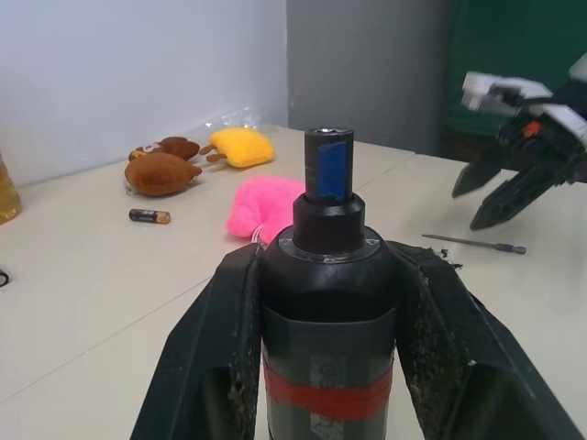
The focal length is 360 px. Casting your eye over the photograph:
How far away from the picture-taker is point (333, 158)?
0.243 feet

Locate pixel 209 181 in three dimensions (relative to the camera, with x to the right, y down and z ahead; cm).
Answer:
(-12.1, -6.1, 53.2)

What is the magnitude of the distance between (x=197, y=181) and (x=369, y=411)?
490 mm

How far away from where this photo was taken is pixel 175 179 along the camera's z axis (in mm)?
474

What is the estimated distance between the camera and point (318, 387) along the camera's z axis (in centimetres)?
8.1

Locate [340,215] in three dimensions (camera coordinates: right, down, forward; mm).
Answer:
(10, -2, 76)

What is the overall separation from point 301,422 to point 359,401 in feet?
0.050

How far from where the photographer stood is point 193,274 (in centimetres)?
32.4

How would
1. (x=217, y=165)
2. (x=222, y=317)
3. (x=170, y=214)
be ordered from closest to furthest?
1. (x=222, y=317)
2. (x=170, y=214)
3. (x=217, y=165)

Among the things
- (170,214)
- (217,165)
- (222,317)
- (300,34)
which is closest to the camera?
(222,317)

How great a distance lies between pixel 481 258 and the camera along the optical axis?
1.100ft

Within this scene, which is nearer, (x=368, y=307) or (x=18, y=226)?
(x=368, y=307)

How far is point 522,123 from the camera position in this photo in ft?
0.954

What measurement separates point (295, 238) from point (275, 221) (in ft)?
0.892

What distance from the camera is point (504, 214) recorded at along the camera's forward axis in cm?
29.7

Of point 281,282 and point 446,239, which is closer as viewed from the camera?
point 281,282

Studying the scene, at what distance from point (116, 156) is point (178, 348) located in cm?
63.1

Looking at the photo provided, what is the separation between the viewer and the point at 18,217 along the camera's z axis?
441 mm

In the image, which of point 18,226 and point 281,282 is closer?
point 281,282

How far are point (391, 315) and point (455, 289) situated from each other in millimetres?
16

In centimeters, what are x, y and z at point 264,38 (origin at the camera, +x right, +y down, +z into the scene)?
(-5.9, -40.4, 78.0)

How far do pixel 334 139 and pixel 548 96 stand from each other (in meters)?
0.308

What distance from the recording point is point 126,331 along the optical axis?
26.4 cm
